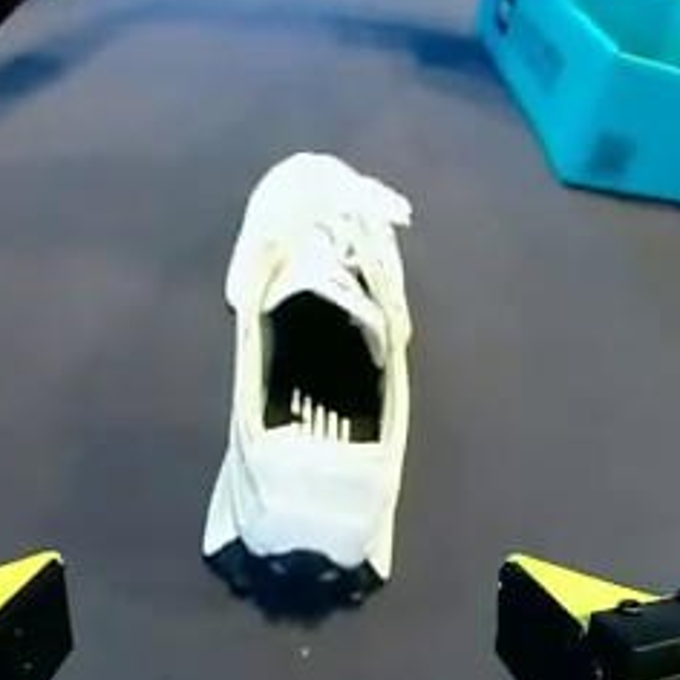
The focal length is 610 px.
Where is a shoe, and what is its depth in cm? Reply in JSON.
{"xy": [306, 488], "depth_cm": 20.4}
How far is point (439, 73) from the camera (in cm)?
61.7
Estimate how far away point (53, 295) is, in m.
0.390
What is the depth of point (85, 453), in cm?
32.2
